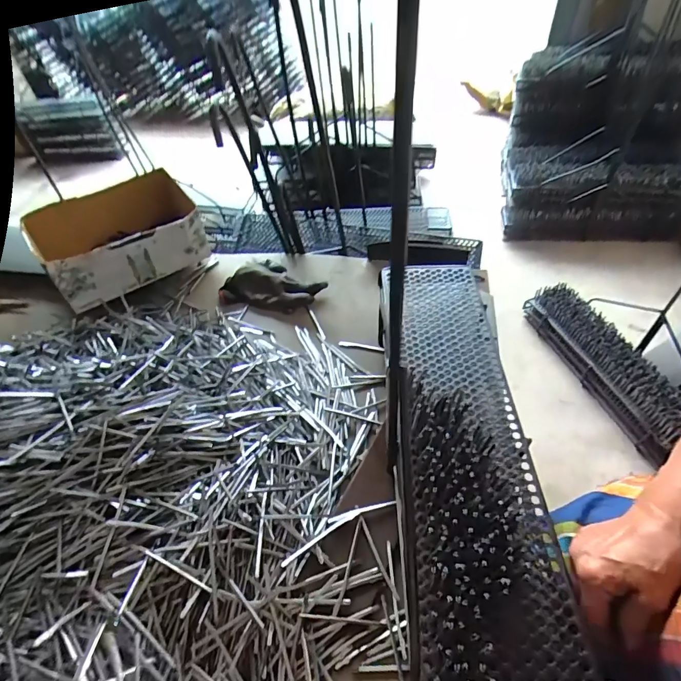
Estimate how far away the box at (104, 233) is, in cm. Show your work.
Opposite edges: (43, 268), (194, 204)
Physical span ≈ 31.4 cm
Apparent span = sqrt((194 - 43)^2 + (268 - 204)^2) = 164 px
Focal length ≈ 400 px
Distance from the camera = focal length * physical span / apparent span = 400 * 31.4 / 164 = 76.6 cm
